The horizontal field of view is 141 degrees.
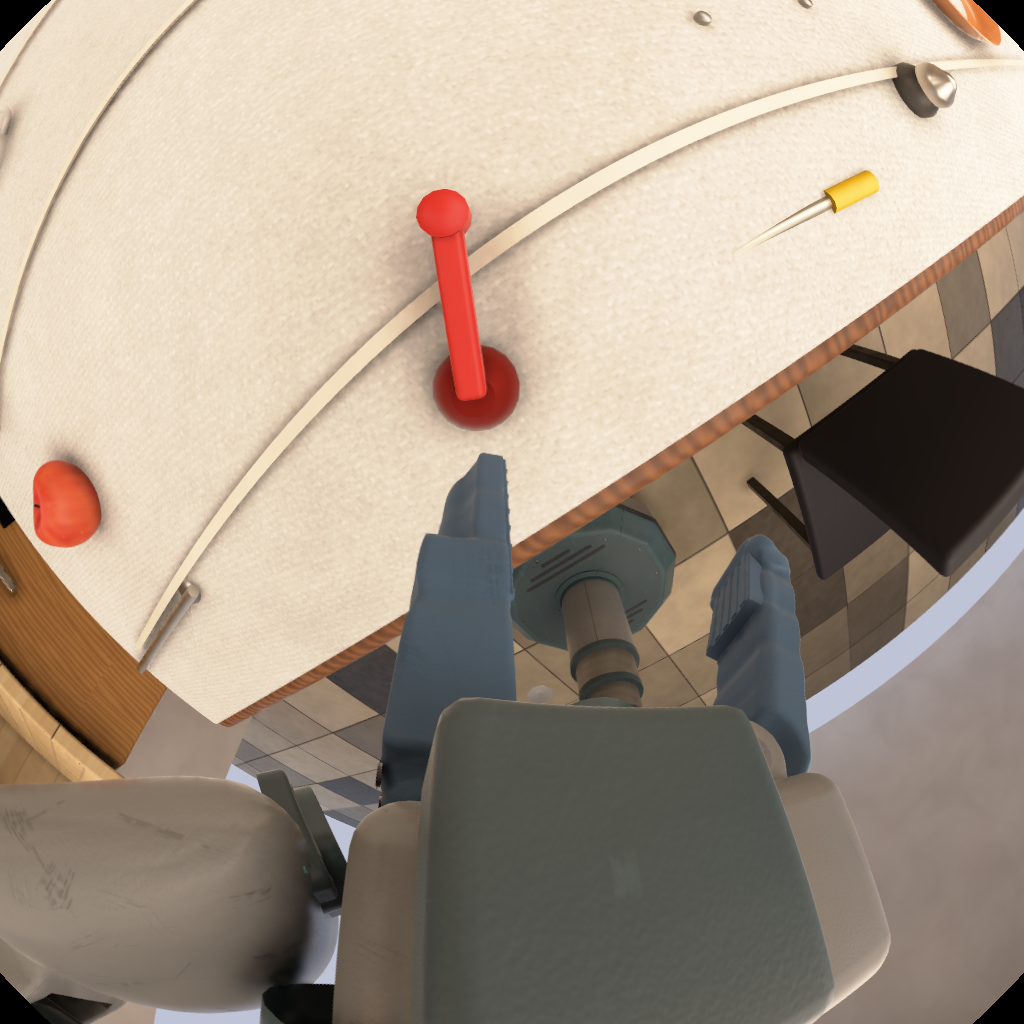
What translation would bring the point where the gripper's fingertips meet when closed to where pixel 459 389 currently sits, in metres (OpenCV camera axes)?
(-0.022, -0.058, 0.058)

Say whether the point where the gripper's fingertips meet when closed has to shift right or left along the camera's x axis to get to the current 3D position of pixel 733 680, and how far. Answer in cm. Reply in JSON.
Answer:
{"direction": "right", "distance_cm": 6.7}

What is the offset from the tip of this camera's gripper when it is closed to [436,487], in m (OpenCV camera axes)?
(-0.047, -0.011, 0.130)

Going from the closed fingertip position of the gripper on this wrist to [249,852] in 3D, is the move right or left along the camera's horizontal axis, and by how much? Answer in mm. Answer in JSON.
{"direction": "left", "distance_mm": 22}

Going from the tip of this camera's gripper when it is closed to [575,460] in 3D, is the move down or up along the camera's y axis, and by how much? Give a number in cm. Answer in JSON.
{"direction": "up", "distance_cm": 2.8}

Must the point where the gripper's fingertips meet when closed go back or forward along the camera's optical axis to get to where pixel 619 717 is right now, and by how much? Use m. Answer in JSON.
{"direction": "back", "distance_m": 0.119}

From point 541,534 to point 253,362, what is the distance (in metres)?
0.245

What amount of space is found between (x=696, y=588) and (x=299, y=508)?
1377 mm

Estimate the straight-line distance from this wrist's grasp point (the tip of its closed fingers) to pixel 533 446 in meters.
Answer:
0.123

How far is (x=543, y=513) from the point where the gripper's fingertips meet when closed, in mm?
143

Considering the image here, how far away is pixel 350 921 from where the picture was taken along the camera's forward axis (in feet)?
0.085

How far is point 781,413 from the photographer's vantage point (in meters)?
1.044

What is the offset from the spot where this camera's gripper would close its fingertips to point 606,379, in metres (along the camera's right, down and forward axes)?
(0.064, -0.076, 0.094)

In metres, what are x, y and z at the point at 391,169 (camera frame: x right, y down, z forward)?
(-0.070, -0.200, 0.178)

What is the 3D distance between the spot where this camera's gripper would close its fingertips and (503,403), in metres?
0.095

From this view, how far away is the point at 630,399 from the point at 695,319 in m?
0.068

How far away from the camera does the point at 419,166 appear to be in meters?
0.178

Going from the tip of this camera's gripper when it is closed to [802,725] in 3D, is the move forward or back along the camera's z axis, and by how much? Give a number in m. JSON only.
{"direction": "back", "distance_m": 0.083}

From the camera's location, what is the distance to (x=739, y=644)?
0.109 m

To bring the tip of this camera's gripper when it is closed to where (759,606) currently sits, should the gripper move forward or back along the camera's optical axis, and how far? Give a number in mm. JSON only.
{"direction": "back", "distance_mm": 43}
